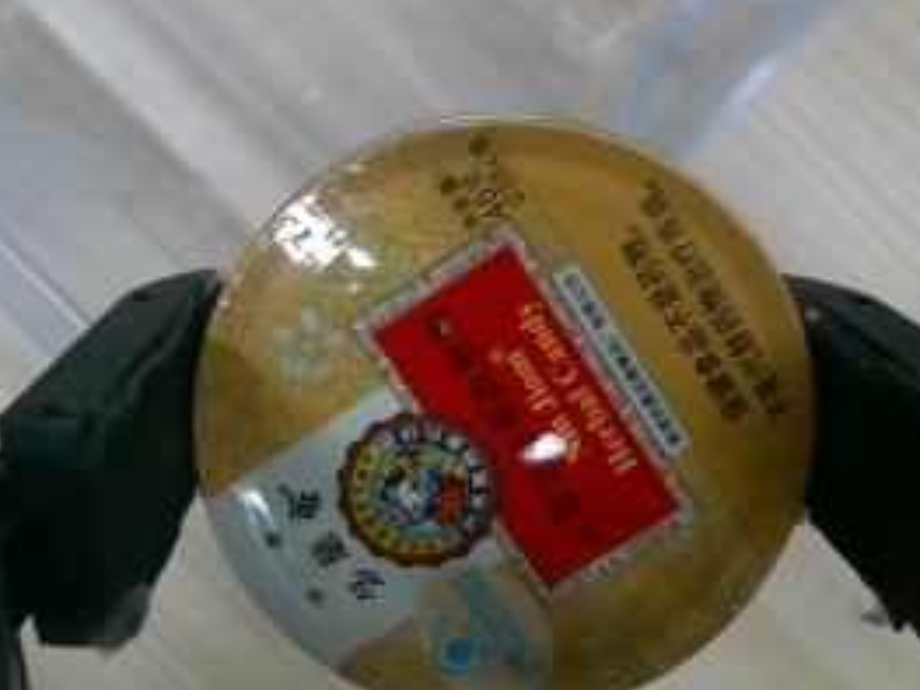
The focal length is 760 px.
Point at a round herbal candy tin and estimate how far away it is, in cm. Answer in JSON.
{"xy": [505, 387], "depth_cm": 7.3}
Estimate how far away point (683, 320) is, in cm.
7.3
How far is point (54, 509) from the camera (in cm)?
6.5
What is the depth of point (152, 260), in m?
0.235
